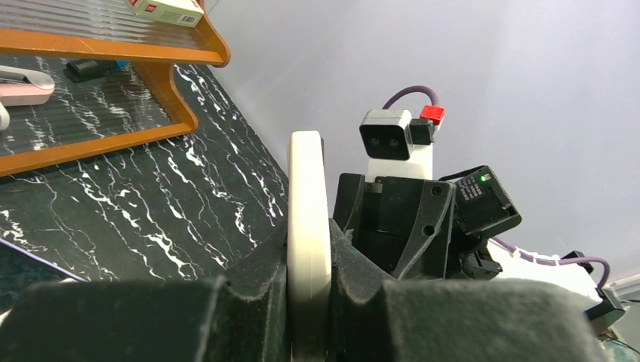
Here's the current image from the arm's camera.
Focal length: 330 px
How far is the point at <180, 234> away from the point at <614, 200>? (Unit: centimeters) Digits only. 79.9
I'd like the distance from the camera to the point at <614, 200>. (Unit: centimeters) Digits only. 62.8
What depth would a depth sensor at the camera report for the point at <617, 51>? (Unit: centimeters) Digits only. 55.8
